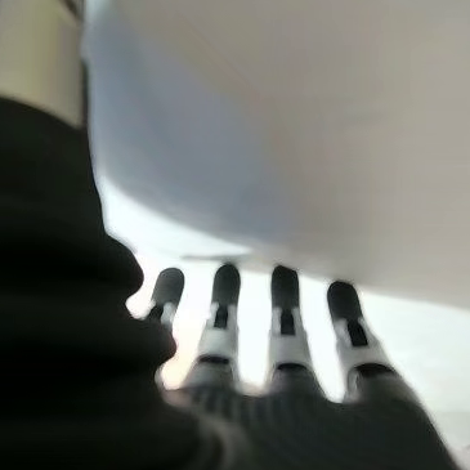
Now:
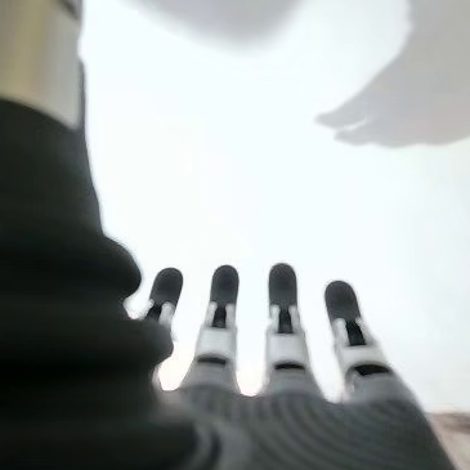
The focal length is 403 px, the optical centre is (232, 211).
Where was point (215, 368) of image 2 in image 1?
on the gripper
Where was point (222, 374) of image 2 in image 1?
on the gripper
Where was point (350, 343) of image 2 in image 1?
on the gripper
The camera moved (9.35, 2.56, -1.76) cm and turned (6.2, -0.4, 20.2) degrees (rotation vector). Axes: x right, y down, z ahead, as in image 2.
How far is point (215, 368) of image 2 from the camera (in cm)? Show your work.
Match in image 1: it moves with the camera, so can't triangulate
Depth by eye ≈ 10.2 cm
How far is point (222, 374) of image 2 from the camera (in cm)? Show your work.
Match in image 1: it moves with the camera, so can't triangulate
Depth by eye ≈ 10.0 cm
